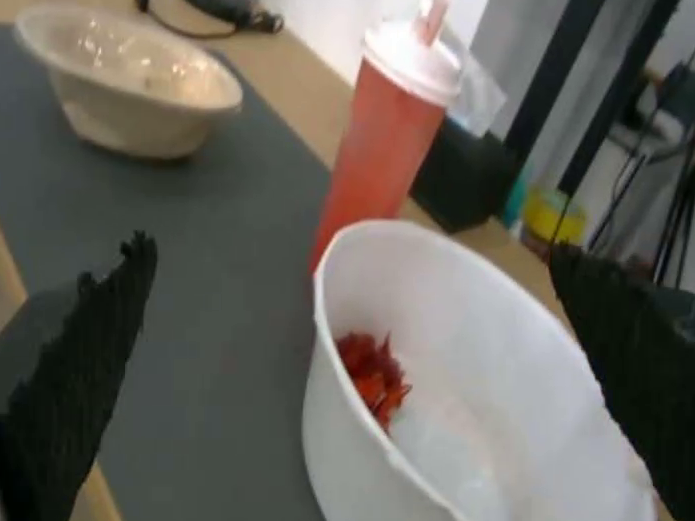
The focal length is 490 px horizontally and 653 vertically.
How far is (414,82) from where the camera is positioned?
36.0 centimetres

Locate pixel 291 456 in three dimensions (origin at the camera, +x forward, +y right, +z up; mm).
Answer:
(343, -41, -104)

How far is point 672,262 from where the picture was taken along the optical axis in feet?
7.215

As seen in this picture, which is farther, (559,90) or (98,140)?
(559,90)

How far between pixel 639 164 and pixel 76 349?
6.004 feet

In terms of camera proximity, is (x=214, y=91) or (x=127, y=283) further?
(x=214, y=91)

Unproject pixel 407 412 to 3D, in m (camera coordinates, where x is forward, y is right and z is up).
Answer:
(0.414, 0.050, -0.096)

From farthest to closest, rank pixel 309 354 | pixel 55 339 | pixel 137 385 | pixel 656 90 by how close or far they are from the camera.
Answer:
pixel 656 90, pixel 309 354, pixel 137 385, pixel 55 339

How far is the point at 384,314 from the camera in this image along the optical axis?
410mm

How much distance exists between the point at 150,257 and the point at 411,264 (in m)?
0.307

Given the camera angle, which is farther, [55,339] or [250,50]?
[250,50]

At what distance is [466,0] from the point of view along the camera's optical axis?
0.788 m

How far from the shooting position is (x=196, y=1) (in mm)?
881

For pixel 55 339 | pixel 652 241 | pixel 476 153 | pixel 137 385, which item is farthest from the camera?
pixel 652 241

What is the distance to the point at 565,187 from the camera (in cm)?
132.5

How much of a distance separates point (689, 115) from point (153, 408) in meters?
2.305

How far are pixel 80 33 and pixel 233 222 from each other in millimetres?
217

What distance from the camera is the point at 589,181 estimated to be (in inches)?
61.86

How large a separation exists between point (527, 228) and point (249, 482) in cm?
79.9

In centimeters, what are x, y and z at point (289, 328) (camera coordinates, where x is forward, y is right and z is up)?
(42.8, -5.2, -4.5)

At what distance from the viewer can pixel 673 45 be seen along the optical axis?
2182 millimetres

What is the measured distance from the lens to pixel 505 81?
36.16 inches
